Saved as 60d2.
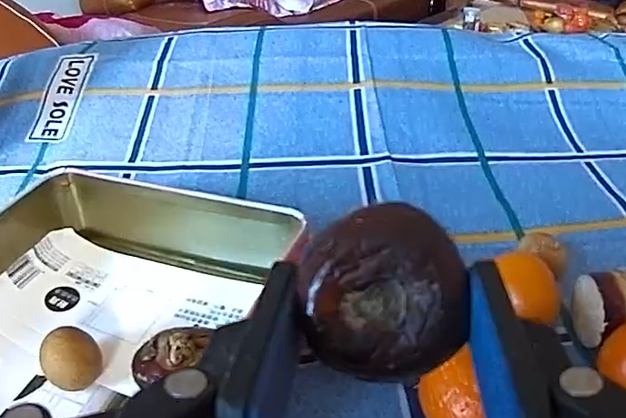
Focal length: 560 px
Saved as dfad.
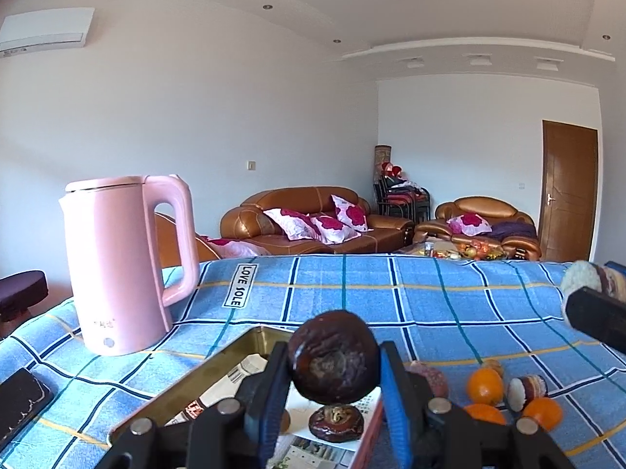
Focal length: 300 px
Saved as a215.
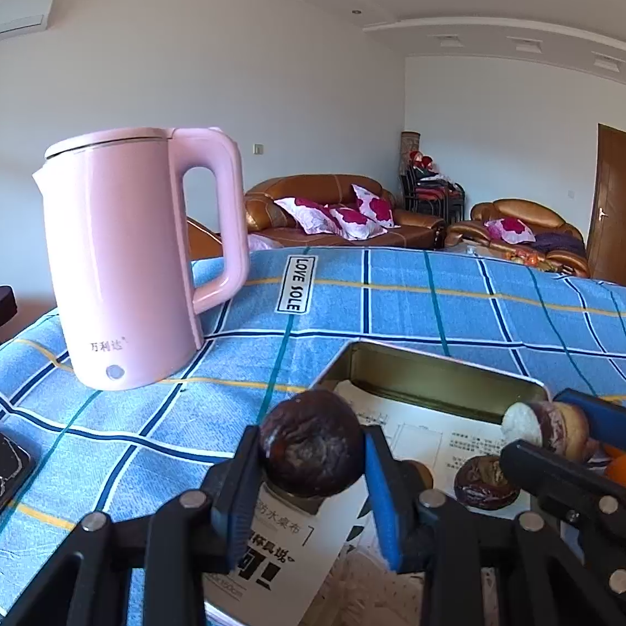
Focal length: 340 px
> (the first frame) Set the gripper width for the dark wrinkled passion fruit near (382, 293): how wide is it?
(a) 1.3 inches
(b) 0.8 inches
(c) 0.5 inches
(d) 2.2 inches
(a) 1.3 inches
